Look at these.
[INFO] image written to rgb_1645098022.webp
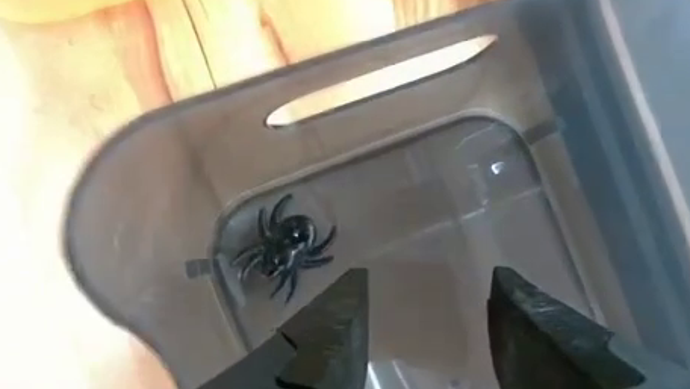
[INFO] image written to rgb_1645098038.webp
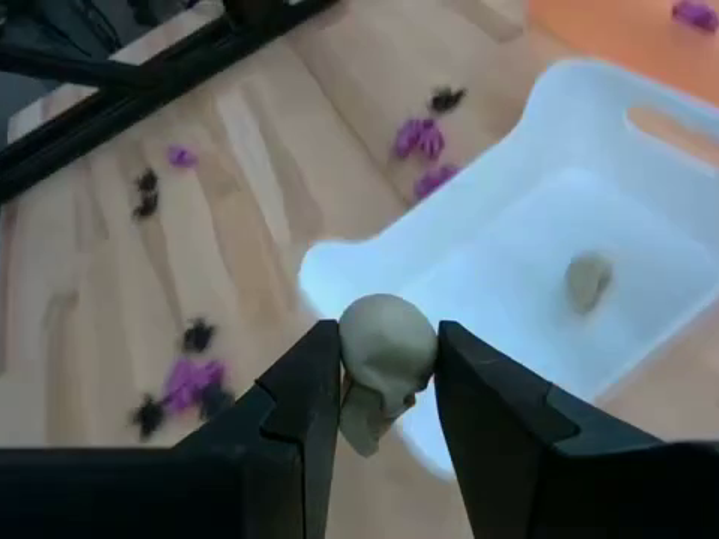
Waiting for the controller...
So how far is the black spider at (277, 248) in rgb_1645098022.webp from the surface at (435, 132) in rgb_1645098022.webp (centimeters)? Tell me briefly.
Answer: About 7.1 cm apart.
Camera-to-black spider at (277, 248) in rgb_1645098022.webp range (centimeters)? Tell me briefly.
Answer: 17.0 cm.
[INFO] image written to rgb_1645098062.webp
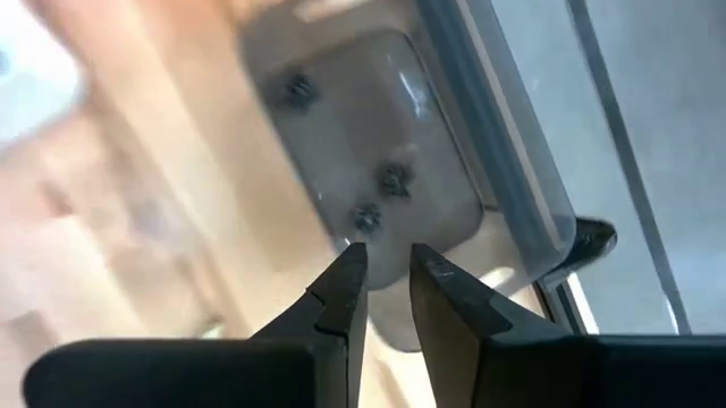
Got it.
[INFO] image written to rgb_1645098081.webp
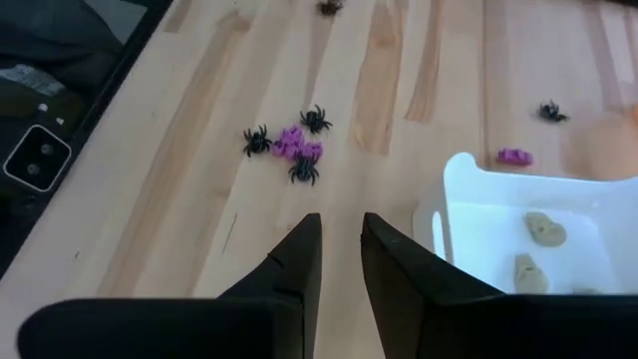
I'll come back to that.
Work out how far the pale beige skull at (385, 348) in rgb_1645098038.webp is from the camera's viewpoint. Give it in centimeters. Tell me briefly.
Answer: Approximately 9.7 cm.
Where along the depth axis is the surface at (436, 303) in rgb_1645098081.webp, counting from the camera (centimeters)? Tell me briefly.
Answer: Around 5.7 cm.
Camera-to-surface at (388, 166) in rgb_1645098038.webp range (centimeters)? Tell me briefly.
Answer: Looks like 37.4 cm.
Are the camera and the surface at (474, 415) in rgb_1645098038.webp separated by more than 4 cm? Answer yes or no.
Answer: yes
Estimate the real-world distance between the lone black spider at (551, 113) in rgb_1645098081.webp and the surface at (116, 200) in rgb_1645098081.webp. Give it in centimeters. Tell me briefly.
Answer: Estimated: 44.3 cm.
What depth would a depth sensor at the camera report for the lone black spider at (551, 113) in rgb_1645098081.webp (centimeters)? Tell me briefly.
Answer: Roughly 35.2 cm.
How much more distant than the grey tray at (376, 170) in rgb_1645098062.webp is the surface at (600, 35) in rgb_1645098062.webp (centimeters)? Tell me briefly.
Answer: The surface at (600, 35) in rgb_1645098062.webp is 110.9 cm farther back.
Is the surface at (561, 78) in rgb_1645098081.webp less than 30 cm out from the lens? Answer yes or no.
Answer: no
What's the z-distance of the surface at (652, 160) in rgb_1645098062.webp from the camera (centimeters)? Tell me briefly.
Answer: 146.2 cm.
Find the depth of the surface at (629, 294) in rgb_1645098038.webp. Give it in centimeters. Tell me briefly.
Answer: Depth: 26.3 cm.
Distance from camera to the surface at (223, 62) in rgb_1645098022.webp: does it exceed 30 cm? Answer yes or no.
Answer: no
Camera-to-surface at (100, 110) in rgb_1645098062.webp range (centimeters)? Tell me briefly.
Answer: I'd say 22.7 cm.
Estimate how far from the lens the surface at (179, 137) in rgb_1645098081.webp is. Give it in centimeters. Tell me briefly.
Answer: The surface at (179, 137) in rgb_1645098081.webp sits about 30.2 cm away.
